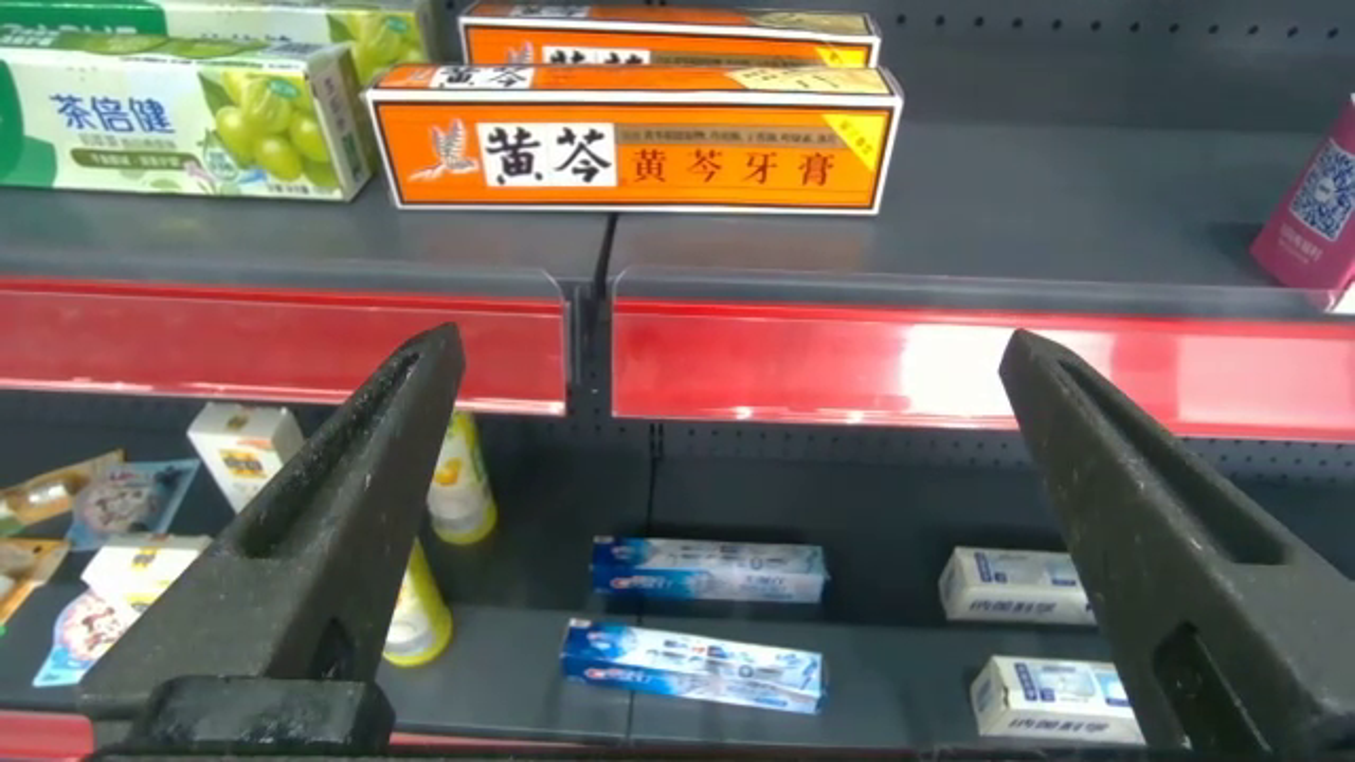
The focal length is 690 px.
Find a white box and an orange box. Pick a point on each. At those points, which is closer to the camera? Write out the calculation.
White box: pixel (1004, 585), depth ≈ 57.9 cm
Orange box: pixel (600, 138), depth ≈ 25.3 cm
Compare the depths: 25.3 < 57.9
Answer: orange box
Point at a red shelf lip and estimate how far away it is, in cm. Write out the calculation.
Location: (716, 360)
Edges: (982, 428), (986, 312)
Span in the image = √((986 − 982)² + (428 − 312)²) = 116 px
Real span ≈ 4.2 cm
Distance = focal length × real span / span in the image = 690 × 4.2 / 116 = 25.0 cm
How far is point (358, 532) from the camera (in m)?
0.09
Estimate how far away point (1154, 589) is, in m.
0.09
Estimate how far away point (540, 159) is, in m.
0.26
